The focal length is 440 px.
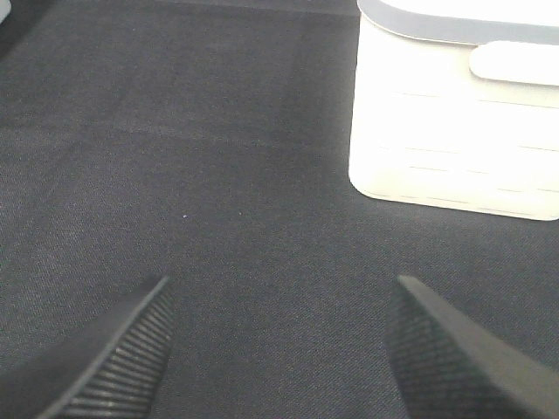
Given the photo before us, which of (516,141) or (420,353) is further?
(516,141)

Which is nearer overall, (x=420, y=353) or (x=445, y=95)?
(x=420, y=353)

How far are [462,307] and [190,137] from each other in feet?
0.97

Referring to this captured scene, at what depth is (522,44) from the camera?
0.25 m

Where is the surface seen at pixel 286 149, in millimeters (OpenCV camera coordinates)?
(6, -45, 441)

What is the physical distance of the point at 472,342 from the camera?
8.6 centimetres

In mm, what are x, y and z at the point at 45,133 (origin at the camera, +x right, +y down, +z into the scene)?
(-239, -63, 451)

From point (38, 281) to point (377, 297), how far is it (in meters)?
0.27

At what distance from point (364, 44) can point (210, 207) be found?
194mm

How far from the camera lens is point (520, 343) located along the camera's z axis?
326 mm

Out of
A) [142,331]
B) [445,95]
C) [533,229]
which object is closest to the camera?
[142,331]

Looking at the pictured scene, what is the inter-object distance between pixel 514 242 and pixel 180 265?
0.933 feet

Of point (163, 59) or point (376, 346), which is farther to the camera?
point (163, 59)

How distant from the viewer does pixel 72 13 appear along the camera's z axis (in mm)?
584

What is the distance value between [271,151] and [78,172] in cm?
18.6

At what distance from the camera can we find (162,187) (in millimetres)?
411

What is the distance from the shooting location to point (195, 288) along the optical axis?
0.35m

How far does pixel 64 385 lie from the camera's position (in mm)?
70

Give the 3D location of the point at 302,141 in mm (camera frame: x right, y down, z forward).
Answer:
(23, -54, 448)

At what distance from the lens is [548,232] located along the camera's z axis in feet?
1.26

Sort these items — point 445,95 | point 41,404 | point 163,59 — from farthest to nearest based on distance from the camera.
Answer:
point 163,59 > point 445,95 > point 41,404

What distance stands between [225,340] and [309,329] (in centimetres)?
6.3

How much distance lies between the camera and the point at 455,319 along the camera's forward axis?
94 mm
